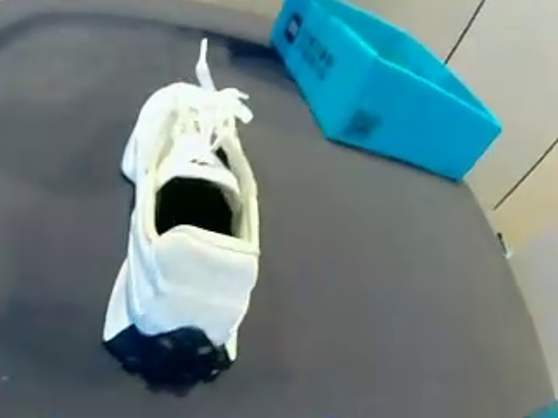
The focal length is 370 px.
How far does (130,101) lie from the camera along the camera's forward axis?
0.405 meters

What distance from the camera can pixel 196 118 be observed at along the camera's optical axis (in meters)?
0.262

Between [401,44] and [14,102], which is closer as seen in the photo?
[14,102]

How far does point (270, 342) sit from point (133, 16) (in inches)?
26.37

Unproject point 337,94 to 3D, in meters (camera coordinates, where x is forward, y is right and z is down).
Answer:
(0.482, 0.085, -0.159)

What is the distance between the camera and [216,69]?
0.535 metres

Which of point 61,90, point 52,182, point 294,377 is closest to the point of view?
point 294,377

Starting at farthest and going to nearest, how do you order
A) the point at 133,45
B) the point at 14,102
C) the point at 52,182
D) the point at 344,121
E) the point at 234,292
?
the point at 133,45, the point at 344,121, the point at 14,102, the point at 52,182, the point at 234,292

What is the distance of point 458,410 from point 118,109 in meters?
0.489

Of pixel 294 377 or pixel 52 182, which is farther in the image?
pixel 52 182

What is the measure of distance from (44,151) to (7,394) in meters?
0.240

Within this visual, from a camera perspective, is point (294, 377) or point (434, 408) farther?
point (434, 408)

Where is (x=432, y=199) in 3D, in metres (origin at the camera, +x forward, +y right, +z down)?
(0.527, 0.237, -0.025)

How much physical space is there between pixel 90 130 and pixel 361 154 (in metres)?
0.357

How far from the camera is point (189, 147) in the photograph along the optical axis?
0.233 m

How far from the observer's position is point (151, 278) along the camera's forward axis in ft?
0.524

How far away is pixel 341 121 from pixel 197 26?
38.1 cm

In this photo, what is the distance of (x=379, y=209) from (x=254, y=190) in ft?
0.820

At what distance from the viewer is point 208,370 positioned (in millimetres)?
212

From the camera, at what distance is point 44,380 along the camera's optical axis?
6.85 inches

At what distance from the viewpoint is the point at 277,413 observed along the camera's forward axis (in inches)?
8.86

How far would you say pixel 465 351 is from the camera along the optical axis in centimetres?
35.0

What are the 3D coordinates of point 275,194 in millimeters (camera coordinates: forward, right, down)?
(379, -3, -15)
